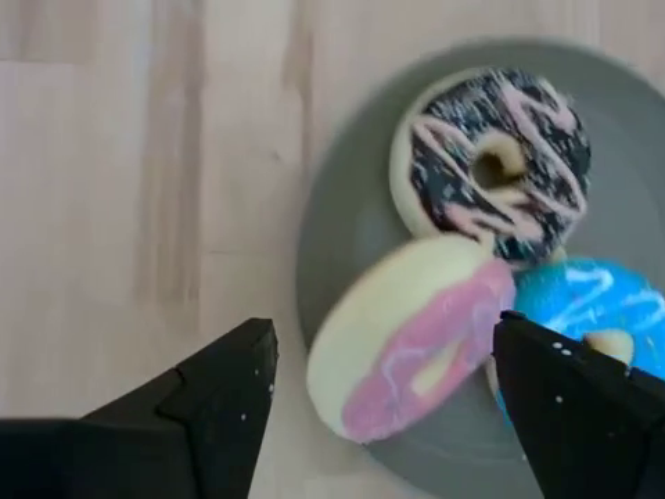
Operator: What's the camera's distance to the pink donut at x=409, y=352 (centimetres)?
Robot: Depth: 13.9 centimetres.
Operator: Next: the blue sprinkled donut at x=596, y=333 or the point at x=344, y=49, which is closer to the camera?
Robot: The blue sprinkled donut at x=596, y=333 is nearer.
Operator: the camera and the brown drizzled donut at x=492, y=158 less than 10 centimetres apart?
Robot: no
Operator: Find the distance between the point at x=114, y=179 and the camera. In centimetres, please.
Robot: 19.2 centimetres, roughly.
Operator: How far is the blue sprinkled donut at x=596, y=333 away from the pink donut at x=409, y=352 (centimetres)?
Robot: roughly 7.9 centimetres
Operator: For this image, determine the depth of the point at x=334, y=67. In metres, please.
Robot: About 0.201 metres from the camera.
